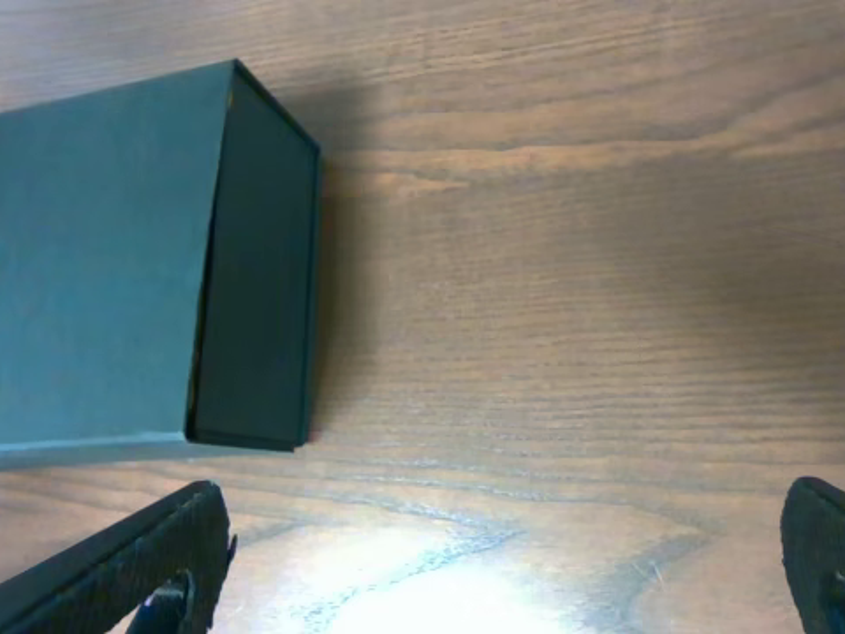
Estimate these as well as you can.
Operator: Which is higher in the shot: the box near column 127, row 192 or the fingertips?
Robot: the box near column 127, row 192
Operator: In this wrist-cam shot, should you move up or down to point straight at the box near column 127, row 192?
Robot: up
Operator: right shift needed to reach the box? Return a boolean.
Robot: false
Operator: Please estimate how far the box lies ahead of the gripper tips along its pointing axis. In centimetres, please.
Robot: 18.5 cm
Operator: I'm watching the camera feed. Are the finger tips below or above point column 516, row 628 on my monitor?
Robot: above
